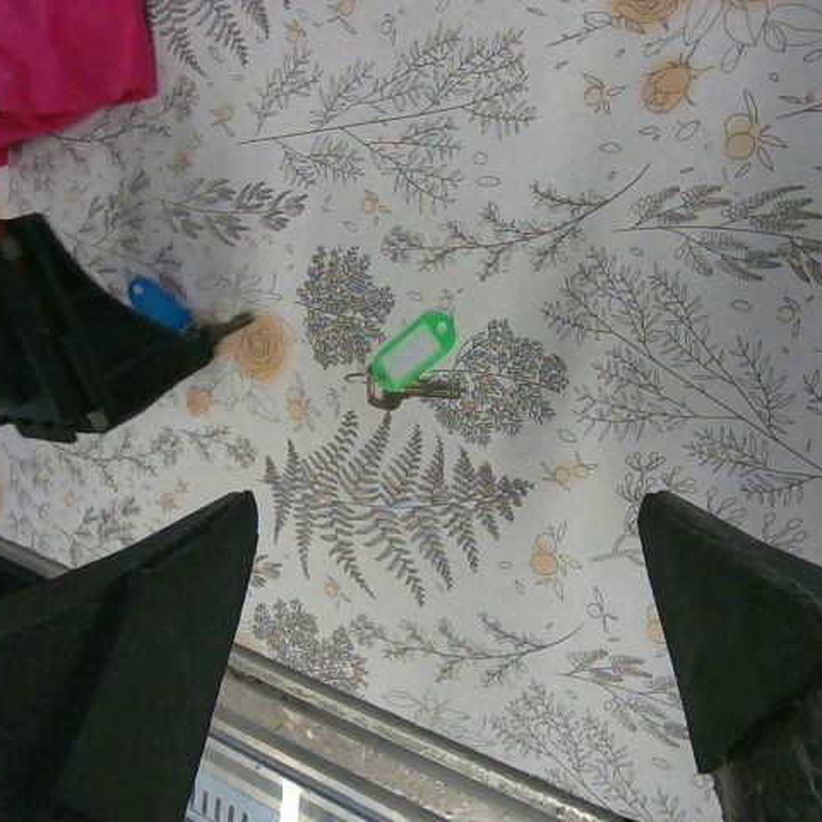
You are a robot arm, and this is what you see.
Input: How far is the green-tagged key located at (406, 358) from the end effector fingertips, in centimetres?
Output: about 19.0 centimetres
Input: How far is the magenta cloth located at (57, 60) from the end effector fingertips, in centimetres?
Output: about 39.6 centimetres
